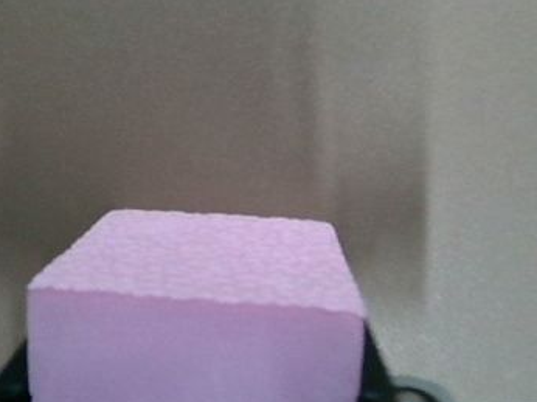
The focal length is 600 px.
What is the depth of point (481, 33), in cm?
15.7
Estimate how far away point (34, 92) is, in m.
0.163
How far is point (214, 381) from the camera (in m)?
0.102
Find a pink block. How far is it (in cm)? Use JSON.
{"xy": [196, 340], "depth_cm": 10.1}
